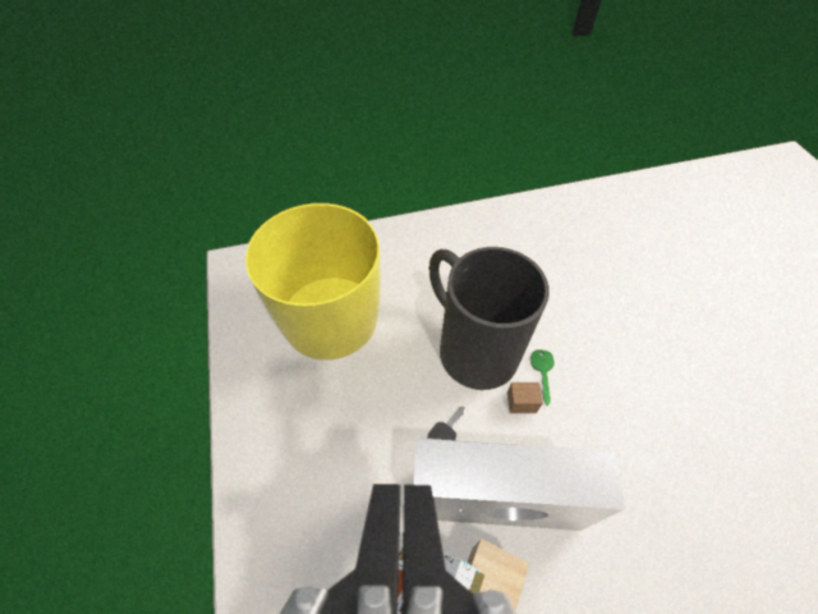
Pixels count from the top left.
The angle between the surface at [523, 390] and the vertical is 90°.
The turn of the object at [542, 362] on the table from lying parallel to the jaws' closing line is 87°.
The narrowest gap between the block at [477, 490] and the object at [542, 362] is 59 millimeters.
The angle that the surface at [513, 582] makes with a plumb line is 90°.
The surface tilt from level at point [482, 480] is 0°.
